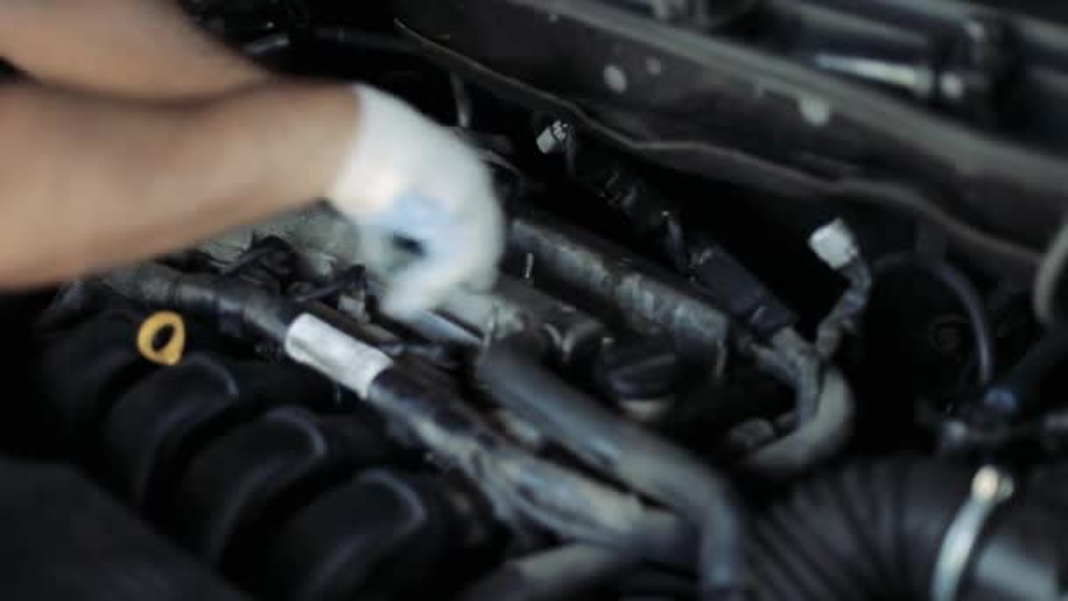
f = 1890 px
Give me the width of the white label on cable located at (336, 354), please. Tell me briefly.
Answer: 0.1 feet wide.
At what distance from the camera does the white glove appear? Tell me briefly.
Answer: About 4.0 feet from the camera.
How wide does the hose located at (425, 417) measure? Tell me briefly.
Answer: My estimate is 0.1 feet.
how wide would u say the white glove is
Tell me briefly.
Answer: roughly 0.3 feet
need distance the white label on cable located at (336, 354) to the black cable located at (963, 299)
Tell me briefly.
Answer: Estimated: 1.4 feet.
